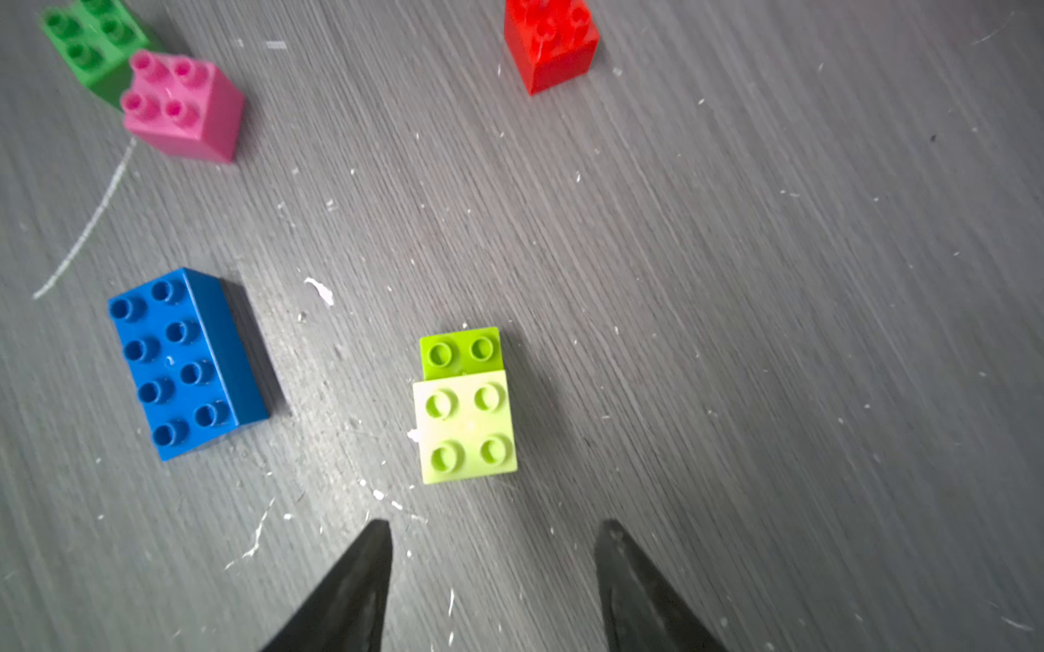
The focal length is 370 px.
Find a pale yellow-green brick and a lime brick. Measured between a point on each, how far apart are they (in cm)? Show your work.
Pale yellow-green brick: at (466, 429), depth: about 12.1 cm
Lime brick: at (461, 352), depth: about 14.1 cm
Gap in the image plane: about 2.3 cm
Depth gap = 14.1 - 12.1 = 2.0 cm
Total distance = sqrt(gap in the image plane^2 + depth gap^2) = sqrt(2.3^2 + 2.0^2) = 3.0 cm
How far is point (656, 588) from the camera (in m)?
0.069
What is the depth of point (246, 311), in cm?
16.3
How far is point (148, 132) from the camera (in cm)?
14.9
